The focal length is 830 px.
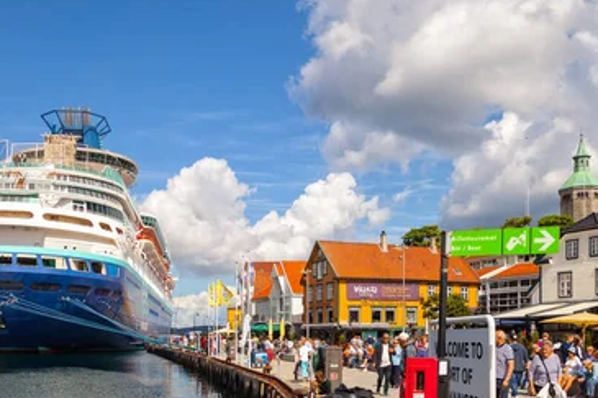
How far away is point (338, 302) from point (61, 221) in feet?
94.2

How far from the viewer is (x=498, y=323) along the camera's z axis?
191 ft

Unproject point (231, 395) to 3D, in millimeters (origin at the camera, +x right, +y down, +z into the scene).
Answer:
(-3168, 9291, 39214)

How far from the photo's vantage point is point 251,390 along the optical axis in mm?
33848

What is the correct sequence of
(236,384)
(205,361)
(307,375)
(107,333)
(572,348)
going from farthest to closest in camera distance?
(107,333) → (205,361) → (236,384) → (307,375) → (572,348)

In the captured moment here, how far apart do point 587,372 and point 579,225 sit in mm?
38710

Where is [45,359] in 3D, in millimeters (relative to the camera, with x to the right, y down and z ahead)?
(-18277, 11572, 60142)

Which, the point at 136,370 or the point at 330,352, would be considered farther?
the point at 136,370

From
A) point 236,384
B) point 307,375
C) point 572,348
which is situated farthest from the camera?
point 236,384

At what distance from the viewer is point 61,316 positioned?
60008mm

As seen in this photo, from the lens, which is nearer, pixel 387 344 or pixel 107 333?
pixel 387 344

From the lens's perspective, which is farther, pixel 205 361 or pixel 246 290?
pixel 205 361

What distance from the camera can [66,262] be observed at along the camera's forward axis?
59.3 meters

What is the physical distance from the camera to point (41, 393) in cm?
3516

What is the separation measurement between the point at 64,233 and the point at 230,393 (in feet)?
85.3

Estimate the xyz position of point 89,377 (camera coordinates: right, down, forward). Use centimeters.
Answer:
(-1134, 967, 4513)

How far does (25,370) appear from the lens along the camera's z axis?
48.7m

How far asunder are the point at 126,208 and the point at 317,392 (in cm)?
5730

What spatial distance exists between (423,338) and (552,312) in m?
32.7

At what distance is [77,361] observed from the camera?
5923 cm

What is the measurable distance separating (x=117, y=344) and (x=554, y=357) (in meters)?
62.6

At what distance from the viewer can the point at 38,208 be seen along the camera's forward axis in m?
60.1

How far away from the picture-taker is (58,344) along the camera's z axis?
6289cm
